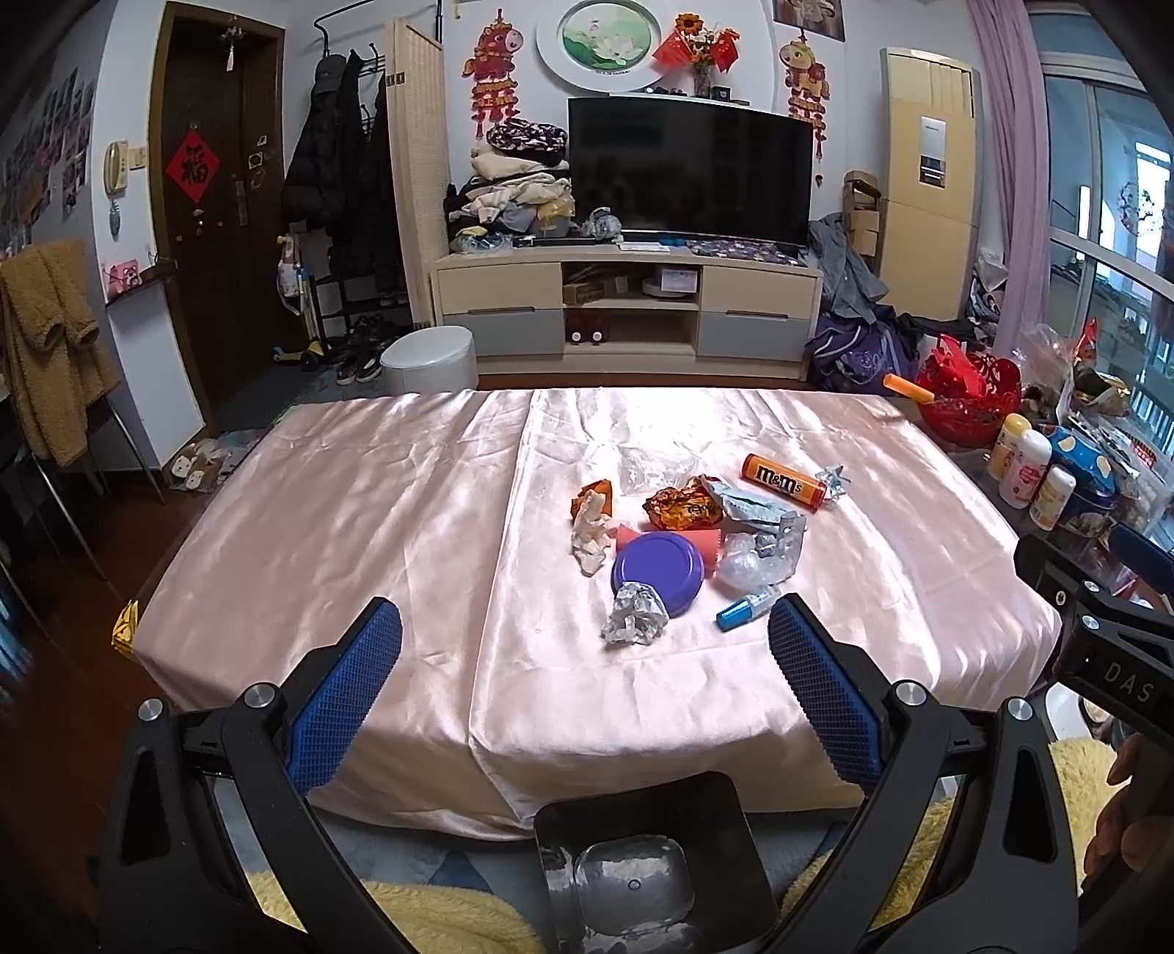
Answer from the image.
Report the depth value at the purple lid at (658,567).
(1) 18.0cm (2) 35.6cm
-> (2) 35.6cm
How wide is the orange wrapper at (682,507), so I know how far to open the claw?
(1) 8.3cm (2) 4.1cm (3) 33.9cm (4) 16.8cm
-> (2) 4.1cm
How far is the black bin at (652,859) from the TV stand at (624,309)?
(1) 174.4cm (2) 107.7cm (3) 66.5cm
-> (1) 174.4cm
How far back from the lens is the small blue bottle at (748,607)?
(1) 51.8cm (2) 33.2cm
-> (2) 33.2cm
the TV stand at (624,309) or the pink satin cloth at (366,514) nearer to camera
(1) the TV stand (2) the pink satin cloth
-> (2) the pink satin cloth
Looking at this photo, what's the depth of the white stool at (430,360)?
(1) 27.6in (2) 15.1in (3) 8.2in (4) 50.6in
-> (4) 50.6in
